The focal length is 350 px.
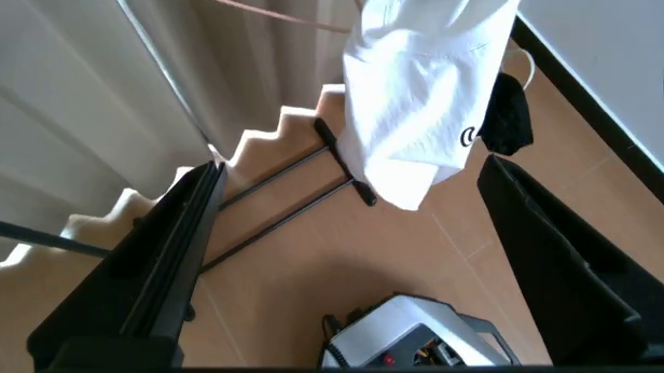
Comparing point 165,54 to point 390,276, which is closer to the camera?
point 165,54

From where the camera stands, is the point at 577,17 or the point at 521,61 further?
the point at 577,17

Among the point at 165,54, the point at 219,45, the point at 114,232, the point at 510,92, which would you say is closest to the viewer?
the point at 165,54

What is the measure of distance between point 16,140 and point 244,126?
680 millimetres

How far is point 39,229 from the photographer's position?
43.36 inches

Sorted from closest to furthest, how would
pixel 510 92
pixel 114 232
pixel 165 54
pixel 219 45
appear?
pixel 165 54 < pixel 219 45 < pixel 510 92 < pixel 114 232

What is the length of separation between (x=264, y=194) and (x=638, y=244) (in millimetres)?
1430

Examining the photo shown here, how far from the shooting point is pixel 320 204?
1322mm

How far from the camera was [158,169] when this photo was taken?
3.857 ft

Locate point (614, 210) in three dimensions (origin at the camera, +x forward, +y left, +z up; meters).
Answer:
(1.389, -1.109, -0.095)

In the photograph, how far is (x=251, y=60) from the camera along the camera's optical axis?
3.056ft

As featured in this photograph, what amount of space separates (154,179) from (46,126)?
0.43m

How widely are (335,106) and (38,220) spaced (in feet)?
3.63

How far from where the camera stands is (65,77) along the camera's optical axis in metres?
0.69

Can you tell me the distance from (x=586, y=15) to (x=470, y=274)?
1.05 meters

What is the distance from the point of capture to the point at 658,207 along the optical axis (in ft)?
4.59

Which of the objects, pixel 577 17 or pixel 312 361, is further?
pixel 577 17

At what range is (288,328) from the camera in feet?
3.85

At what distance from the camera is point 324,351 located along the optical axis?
93.1 centimetres

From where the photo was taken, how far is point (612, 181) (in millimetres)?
1431

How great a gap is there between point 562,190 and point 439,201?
1.675ft

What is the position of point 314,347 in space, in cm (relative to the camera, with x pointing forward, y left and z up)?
(115.7, 5.9, -53.1)

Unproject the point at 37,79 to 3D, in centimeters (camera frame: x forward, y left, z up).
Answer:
(64.7, 55.6, 20.2)
